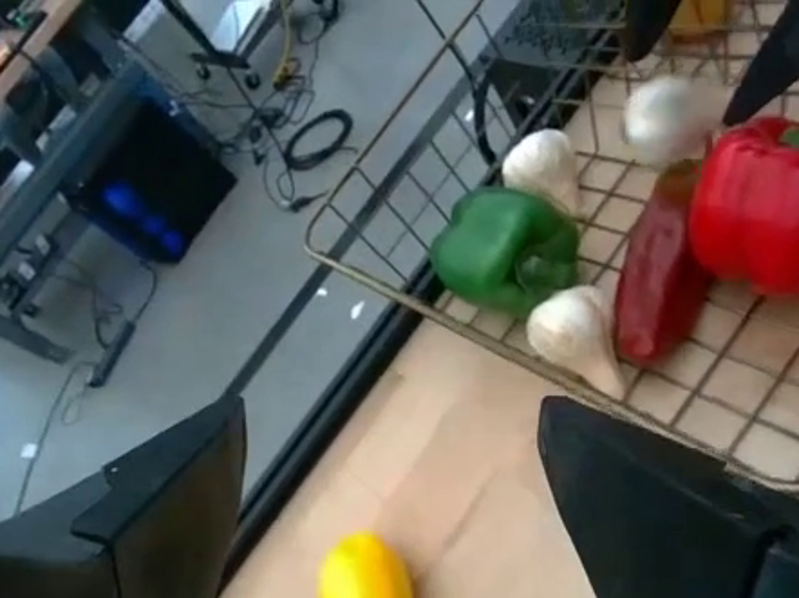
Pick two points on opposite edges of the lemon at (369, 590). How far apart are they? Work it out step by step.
True size: about 5.2 cm
Edges: (319, 590), (414, 590)
Size in pixels = 414 - 319 = 95 px
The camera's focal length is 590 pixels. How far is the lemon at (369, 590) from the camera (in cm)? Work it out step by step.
Depth = focal length * true size / size in pixels = 590 * 5.2 / 95 = 32.3 cm
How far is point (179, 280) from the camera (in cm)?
232.6
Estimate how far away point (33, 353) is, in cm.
277.1
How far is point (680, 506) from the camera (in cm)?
6.9
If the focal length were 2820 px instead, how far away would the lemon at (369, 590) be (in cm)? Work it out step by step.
Depth = focal length * true size / size in pixels = 2820 * 5.2 / 95 = 154.4 cm
